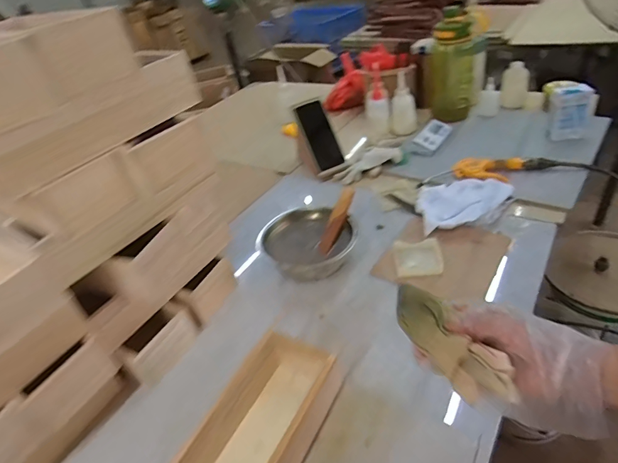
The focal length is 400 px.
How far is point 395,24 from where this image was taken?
6.874 feet

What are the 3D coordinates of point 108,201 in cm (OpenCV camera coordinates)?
(-23.3, -3.5, 46.5)

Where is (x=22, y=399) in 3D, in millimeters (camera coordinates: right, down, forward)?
(-323, 190, 449)

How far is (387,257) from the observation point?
2.197ft

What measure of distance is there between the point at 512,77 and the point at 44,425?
1.221 m

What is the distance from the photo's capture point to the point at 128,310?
1.817 ft

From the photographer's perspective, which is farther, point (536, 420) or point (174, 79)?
point (174, 79)

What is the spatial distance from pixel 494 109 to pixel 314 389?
102.3 centimetres

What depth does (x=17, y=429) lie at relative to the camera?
0.441m

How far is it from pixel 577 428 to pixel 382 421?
211 mm

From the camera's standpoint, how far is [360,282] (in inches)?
26.46

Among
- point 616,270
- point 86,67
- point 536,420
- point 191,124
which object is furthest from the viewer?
point 616,270

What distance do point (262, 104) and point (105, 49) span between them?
0.917 meters

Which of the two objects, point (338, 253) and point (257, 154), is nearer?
point (338, 253)

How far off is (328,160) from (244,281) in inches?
17.70

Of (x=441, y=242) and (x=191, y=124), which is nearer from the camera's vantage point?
(x=191, y=124)

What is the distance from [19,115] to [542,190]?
0.912m

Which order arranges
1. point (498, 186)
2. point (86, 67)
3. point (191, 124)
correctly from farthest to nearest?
point (498, 186) → point (191, 124) → point (86, 67)

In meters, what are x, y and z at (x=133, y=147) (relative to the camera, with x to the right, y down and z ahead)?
(-0.207, -0.099, 0.469)

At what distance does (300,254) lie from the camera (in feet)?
2.258

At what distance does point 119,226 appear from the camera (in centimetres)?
48.0

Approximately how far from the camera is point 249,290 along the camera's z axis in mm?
635

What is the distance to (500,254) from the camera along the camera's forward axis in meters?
0.667
